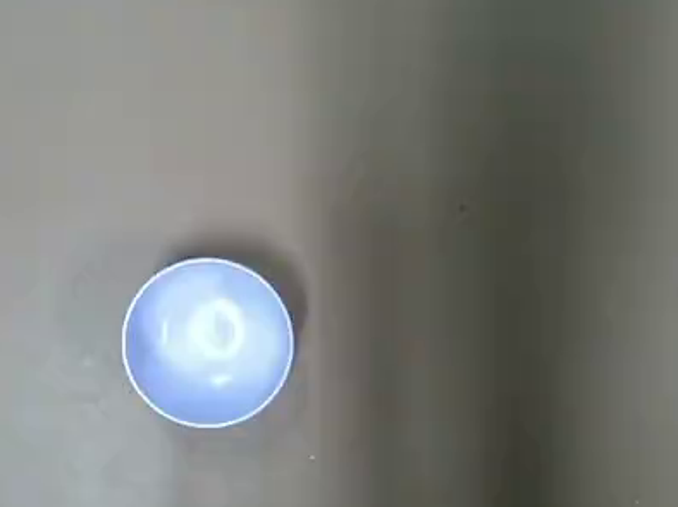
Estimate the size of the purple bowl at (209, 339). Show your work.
Physical span ~ 13.8 cm
Opposite edges: (123, 342), (295, 342)
Apparent span = 295 - 123 = 172 px
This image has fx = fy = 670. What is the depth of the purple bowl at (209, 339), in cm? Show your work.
Depth = focal length * physical span / apparent span = 670 * 13.8 / 172 = 53.8 cm
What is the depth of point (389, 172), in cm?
56.8
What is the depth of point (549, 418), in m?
0.595
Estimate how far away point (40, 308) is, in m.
0.574
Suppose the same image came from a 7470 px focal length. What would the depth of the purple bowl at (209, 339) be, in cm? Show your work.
Depth = focal length * physical span / apparent span = 7470 * 13.8 / 172 = 599.3 cm
